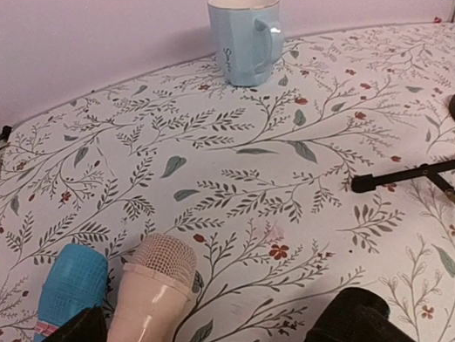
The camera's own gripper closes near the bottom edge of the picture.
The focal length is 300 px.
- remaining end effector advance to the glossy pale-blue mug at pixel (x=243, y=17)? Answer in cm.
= 26.9
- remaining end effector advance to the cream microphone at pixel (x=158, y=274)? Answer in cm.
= 6.3
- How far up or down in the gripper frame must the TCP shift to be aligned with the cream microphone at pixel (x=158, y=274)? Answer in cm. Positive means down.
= 3.5
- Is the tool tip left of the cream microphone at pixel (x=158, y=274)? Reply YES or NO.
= NO
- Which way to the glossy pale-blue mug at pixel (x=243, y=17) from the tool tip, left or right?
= right
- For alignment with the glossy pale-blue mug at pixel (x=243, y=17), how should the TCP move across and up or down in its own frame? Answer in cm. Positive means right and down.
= (1.7, -12.0)
